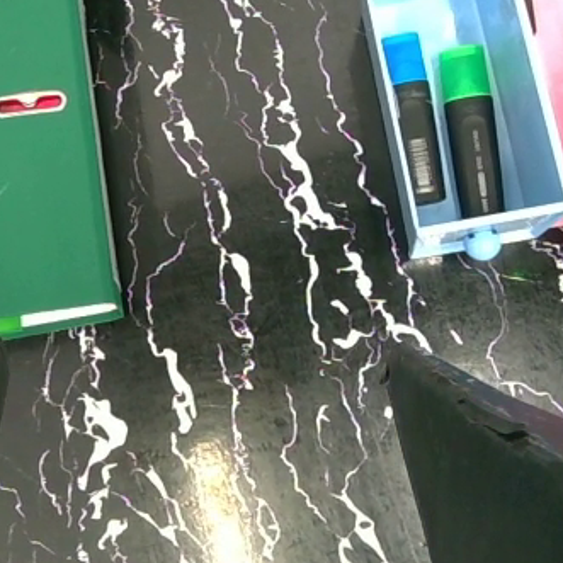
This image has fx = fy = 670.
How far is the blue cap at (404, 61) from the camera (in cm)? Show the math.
Physical span ≈ 2.9 cm
Opposite edges: (399, 34), (409, 81)
Apparent span = √((409 - 399)² + (81 - 34)²) = 48 px
Distance = focal length × physical span / apparent span = 670 × 2.9 / 48 = 40.5 cm
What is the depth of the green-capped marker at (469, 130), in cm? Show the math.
Physical span ≈ 2.4 cm
Opposite edges: (450, 134), (493, 127)
Apparent span = √((493 - 450)² + (134 - 127)²) = 44 px
Distance = focal length × physical span / apparent span = 670 × 2.4 / 44 = 36.5 cm
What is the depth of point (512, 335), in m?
0.38
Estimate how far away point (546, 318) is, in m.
0.38
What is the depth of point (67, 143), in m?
0.37
